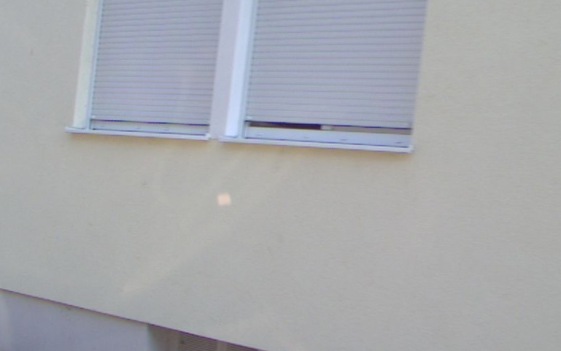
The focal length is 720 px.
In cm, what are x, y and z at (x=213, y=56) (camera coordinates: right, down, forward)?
(-44, -78, 519)

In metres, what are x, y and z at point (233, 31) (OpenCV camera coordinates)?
(-0.29, -0.91, 4.97)

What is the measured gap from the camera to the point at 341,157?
4.39 meters

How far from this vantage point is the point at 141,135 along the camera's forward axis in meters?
5.62

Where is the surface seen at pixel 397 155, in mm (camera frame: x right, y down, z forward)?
(681, -112, 4128)

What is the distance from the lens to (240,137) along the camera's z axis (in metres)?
4.99

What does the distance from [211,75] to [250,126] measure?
50 cm

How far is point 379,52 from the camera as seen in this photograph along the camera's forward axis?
444cm

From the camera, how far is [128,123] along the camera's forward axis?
562 cm

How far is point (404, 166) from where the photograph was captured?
4.13 metres

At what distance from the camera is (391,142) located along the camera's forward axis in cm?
434

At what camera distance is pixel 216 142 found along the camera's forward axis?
16.2 feet

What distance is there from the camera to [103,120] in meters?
5.80
